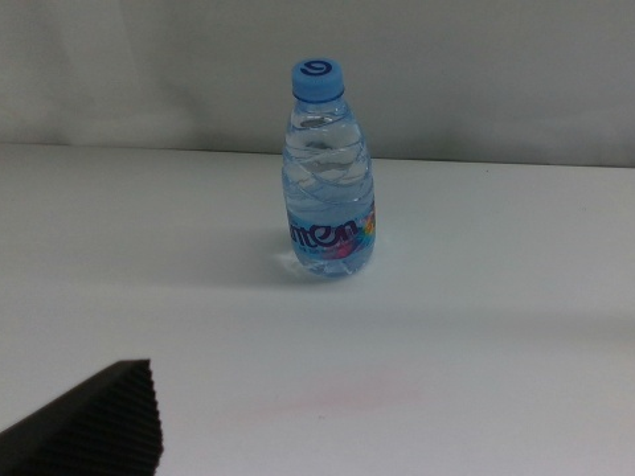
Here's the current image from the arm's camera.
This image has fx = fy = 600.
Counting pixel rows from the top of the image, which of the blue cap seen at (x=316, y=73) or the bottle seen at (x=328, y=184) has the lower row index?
The blue cap.
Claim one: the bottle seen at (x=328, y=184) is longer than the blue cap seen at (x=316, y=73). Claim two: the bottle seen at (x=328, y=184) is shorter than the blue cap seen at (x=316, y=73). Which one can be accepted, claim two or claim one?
Claim one.
